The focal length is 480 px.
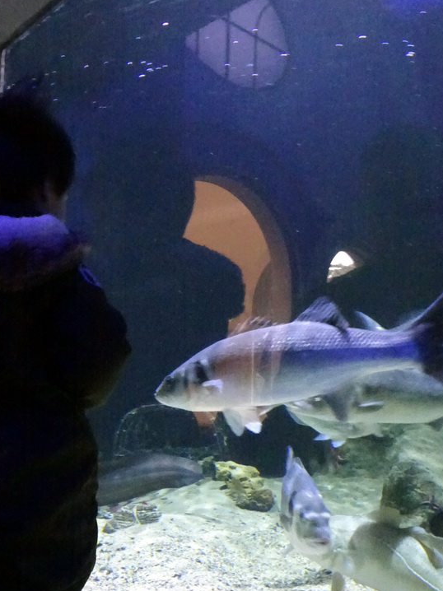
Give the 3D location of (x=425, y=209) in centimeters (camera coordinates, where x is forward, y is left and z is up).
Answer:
(678, -274, 114)

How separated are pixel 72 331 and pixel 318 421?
2.10 m

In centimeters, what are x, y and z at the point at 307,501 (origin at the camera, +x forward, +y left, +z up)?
(258, -46, -112)

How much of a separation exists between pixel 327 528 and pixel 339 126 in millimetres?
7171

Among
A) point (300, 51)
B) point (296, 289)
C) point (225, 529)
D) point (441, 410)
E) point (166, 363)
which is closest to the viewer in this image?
point (441, 410)

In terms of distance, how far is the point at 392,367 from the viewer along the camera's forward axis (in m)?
1.96

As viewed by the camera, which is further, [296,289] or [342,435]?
[296,289]

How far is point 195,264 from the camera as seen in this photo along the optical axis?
7.40 meters

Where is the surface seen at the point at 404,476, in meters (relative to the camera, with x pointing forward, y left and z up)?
(4.26, -1.60, -1.59)

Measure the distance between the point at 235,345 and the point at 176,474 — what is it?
13.9 feet

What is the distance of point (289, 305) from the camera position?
213 inches

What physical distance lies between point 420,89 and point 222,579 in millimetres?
7771

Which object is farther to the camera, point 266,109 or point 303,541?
point 266,109

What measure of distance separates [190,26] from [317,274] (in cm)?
464

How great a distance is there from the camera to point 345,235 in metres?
6.80

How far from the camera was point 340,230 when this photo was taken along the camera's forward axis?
22.3 ft

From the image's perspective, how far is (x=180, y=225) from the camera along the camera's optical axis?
7733 mm

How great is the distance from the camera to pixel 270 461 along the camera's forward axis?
21.3ft

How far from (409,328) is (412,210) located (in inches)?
214

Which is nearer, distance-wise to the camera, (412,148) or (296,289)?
(296,289)

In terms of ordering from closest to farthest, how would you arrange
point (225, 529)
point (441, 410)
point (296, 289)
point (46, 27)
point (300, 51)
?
point (46, 27) < point (441, 410) < point (225, 529) < point (296, 289) < point (300, 51)

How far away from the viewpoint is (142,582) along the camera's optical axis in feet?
8.97

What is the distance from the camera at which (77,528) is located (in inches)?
40.9
